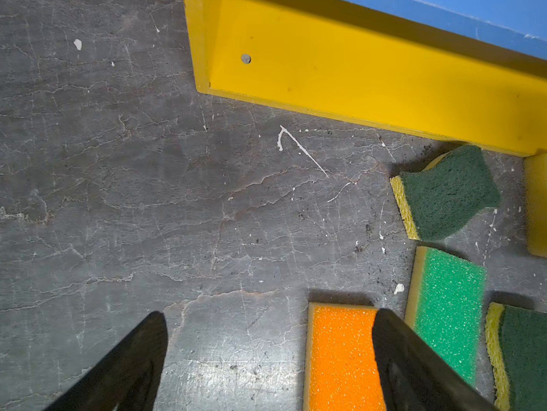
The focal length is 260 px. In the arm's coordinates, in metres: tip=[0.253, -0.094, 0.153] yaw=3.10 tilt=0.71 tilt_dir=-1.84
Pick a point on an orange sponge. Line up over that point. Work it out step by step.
Orange sponge: pixel (340, 361)
Where the gripper would land: (237, 280)
Gap right in the image ≈ 0.087 m
Gap up in the image ≈ -0.060 m
Image right, in the arm's axes = (cos(yaw), sin(yaw)) = (cos(3.10), sin(3.10)) = (-0.999, 0.042)
Image up, in the arm's axes = (-sin(yaw), cos(yaw)) = (-0.042, -0.999)
Move = gap right * image right + gap up * image up = 0.087 * (-0.999, 0.042) + (-0.060) * (-0.042, -0.999) = (-0.084, 0.064) m
New position = tip + move = (0.253, -0.094) + (-0.084, 0.064) = (0.169, -0.030) m
Length of the move = sqrt((-0.084)^2 + 0.064^2) = 0.106 m
Lined up before moving (within 0.02 m)? 0.106 >= 0.02, so no
